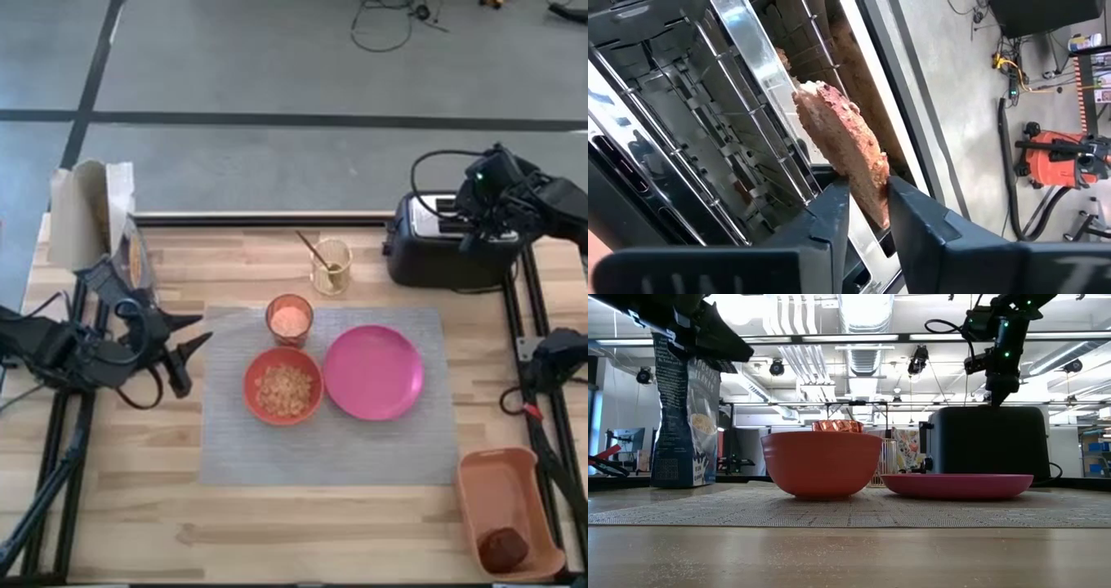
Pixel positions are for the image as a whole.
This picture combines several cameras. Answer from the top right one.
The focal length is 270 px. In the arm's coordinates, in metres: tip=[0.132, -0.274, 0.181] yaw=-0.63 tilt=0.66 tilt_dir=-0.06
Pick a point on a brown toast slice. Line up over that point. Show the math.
Brown toast slice: at (836, 133)
Going straight down, the gripper lands at: (869, 192)
Offset right in the image ≈ -0.017 m
Offset up in the image ≈ 0.023 m
Image right, in the arm's axes = (cos(yaw), sin(yaw)) = (cos(-0.63), sin(-0.63)) = (0.808, -0.589)
Image up, in the arm's axes = (-sin(yaw), cos(yaw)) = (0.589, 0.808)
Move = offset right · image right + offset up · image up = -0.017 · (0.808, -0.589) + 0.023 · (0.589, 0.808) = (0.000, 0.029) m
Target = tip + move = (0.132, -0.274) + (0.000, 0.029) = (0.132, -0.245) m
Distance to move = √(0.000² + 0.029²) = 0.029 m
Already lined up (within 0.02 m)? 0.029 ≥ 0.02, so no
